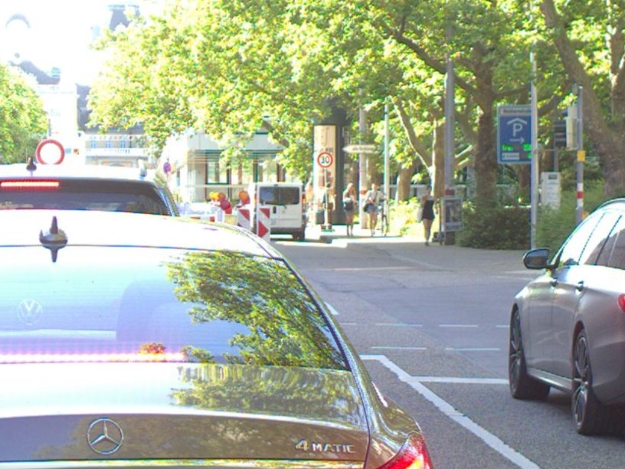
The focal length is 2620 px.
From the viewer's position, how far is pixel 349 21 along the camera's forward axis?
231ft

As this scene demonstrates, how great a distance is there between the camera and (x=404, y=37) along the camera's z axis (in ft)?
228

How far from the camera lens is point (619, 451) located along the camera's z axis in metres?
15.6

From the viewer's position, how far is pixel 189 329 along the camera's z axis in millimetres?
6396

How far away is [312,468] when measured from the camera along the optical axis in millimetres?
5807

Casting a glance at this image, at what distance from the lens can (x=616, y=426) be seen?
16302mm
